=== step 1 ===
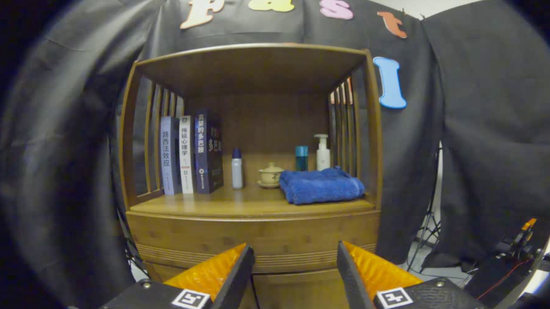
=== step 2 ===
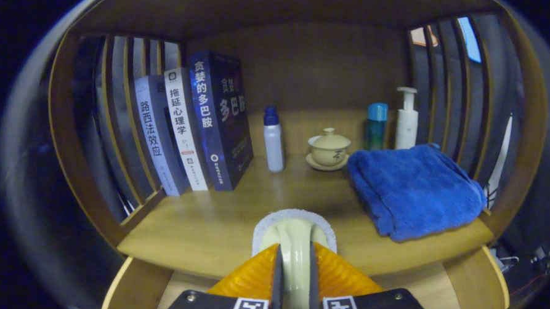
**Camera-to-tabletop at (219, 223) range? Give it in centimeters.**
26.7

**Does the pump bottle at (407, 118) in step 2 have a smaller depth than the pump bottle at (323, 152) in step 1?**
Yes

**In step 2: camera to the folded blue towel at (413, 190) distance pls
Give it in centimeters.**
19.7

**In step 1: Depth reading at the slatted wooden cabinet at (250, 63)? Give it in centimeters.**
45.8

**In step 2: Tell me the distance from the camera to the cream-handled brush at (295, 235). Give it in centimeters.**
13.4

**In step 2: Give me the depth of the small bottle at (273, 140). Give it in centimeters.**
38.2

